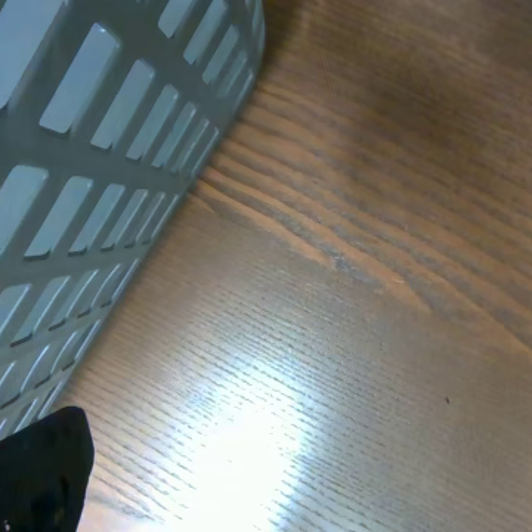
<question>how much the gripper must go left-right, up-down and front-back for touching the grey basket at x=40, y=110?
Options: right 5.9cm, up 5.7cm, forward 3.6cm | right 5.9cm, down 5.7cm, forward 3.6cm | left 5.9cm, up 5.7cm, forward 3.6cm | left 5.9cm, down 5.7cm, forward 3.6cm</question>
<answer>left 5.9cm, up 5.7cm, forward 3.6cm</answer>
